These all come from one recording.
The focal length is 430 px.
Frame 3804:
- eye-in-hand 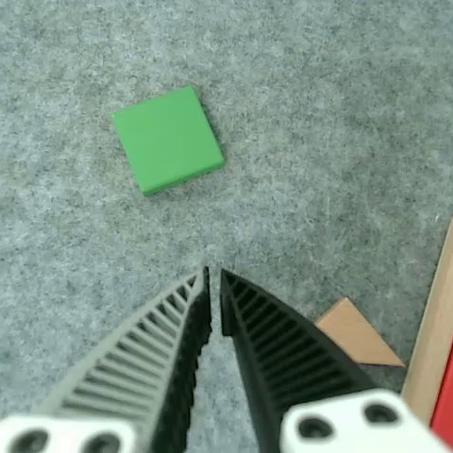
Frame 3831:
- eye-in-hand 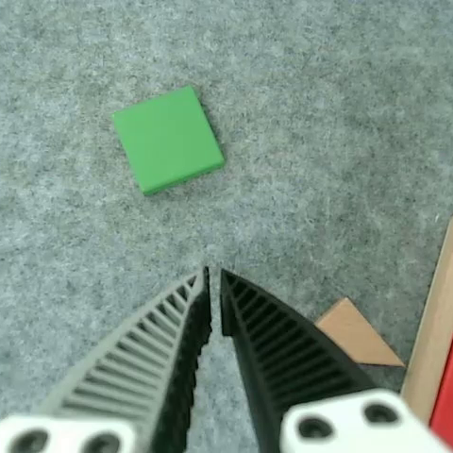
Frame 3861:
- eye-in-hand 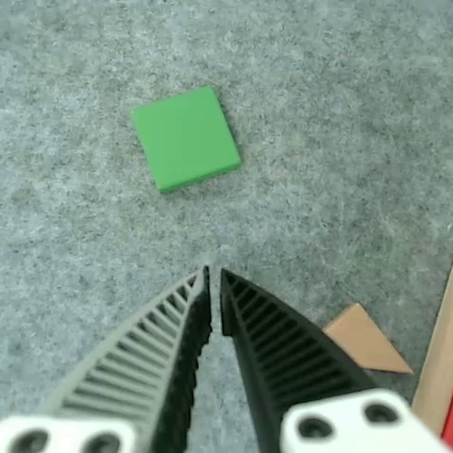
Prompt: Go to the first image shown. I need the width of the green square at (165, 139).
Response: about 3.6cm

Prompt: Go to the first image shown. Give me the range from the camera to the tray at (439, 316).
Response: about 16.6cm

